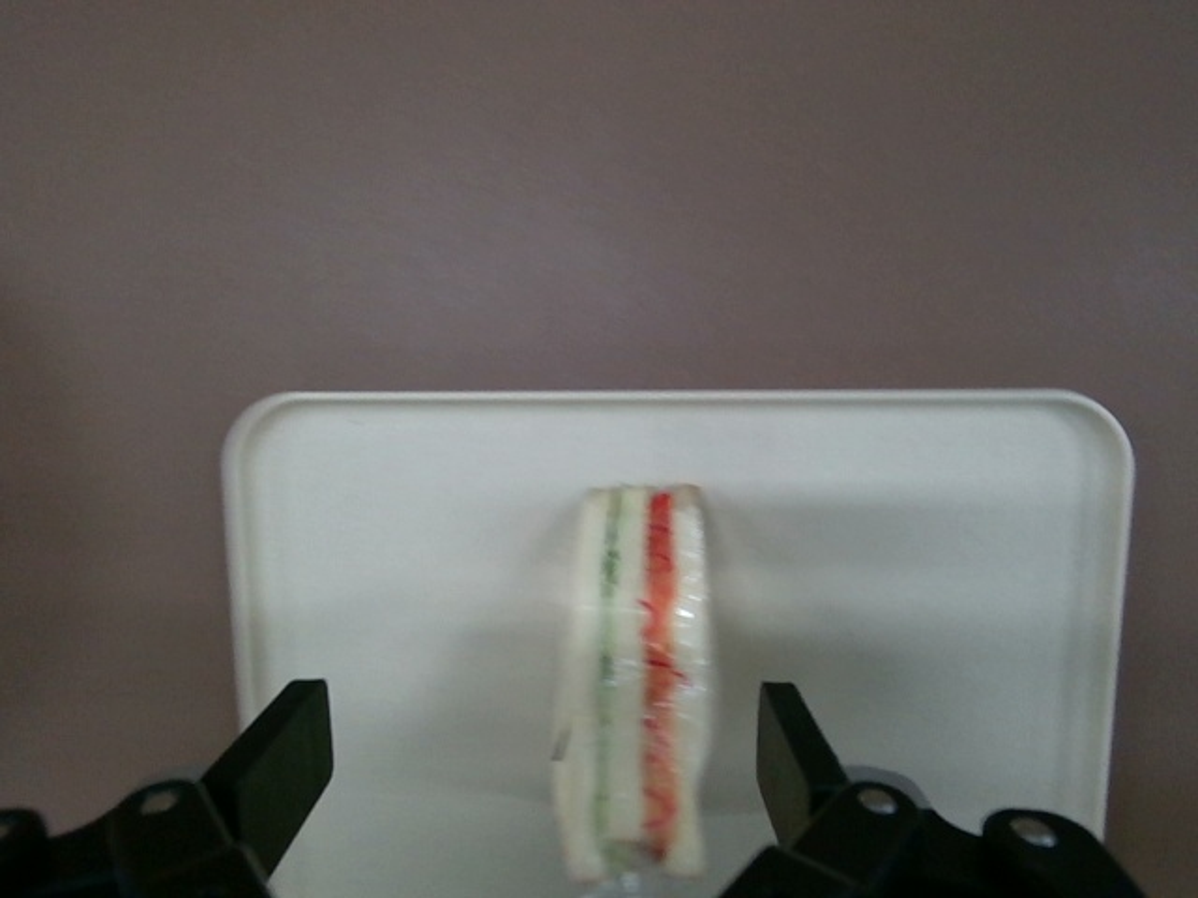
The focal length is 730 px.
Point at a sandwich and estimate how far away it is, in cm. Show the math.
Position in the image: (642, 681)
Endpoints: (559, 680), (714, 691)
Apparent size = √((714 − 559)² + (691 − 680)²) = 155 px
Real size ≈ 5.7 cm
Depth = focal length × real size / apparent size = 730 × 5.7 / 155 = 26.8 cm
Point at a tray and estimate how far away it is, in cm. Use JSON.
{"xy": [375, 543], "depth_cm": 32.2}
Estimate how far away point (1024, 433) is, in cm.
30.5
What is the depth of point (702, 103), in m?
0.297
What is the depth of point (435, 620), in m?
0.325
